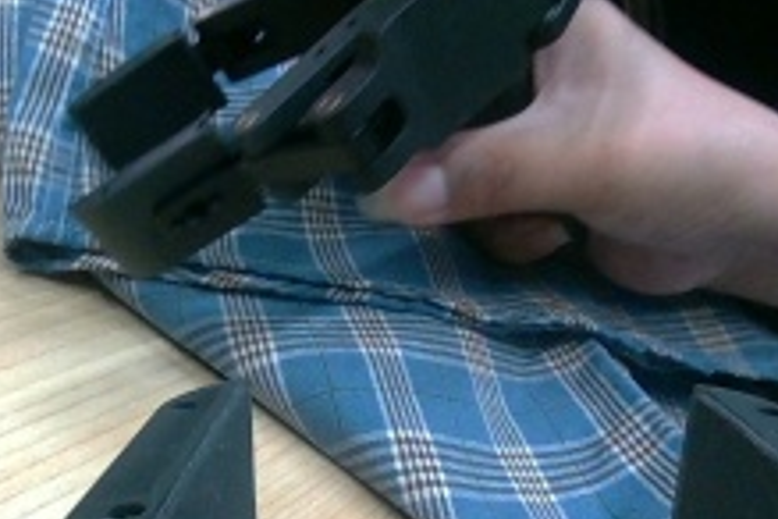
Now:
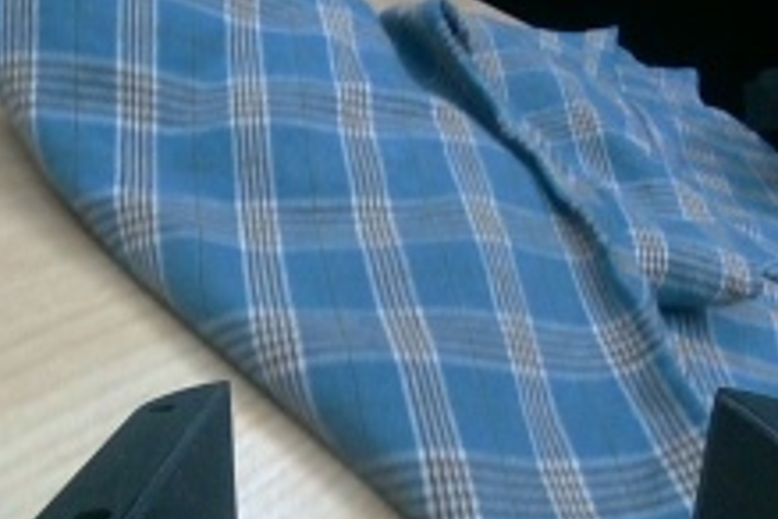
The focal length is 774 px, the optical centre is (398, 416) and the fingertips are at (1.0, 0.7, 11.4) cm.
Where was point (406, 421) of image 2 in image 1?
[376, 405]
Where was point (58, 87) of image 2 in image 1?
[30, 115]
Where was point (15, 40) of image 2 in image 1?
out of view
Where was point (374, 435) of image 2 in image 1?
[347, 418]
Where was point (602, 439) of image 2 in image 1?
[550, 427]
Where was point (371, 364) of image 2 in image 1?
[340, 358]
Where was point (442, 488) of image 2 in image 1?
[411, 463]
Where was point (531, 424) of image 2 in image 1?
[486, 415]
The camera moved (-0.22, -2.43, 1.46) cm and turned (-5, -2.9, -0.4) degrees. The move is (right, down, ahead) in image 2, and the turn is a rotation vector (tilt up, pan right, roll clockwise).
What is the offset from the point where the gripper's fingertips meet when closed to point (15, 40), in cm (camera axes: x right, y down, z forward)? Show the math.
Match in image 1: out of view, so can't triangulate
Depth ≈ 21.4 cm
Right of the camera ≈ -10.7 cm
Down from the camera ≈ -10.5 cm
From the fingertips = (right, down, depth) - fingertips = (-10.7, -10.5, 21.4) - (1.0, 0.7, 11.4) = (-11.7, -11.2, 10.0) cm
Between the fingers? no
